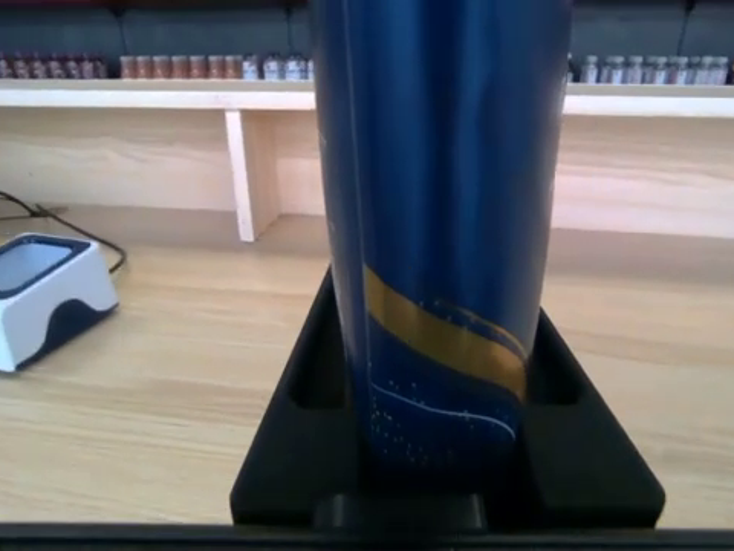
Which is farther from the spot the photo was taken from, the point at (147, 49) or the point at (274, 280)?
The point at (147, 49)
Let me know the depth of the point at (190, 39).
7.2 feet
Quick one: depth of the point at (216, 28)?
7.1 feet
Tell me how far into the scene the point at (685, 429) sits, measured from the camera.
1.1 feet
Depth order question: does the point at (253, 43) come after the point at (35, 124) going away from the camera?
Yes
What is the true 3D distance from the point at (253, 43) to the point at (685, 429)?
7.4 feet
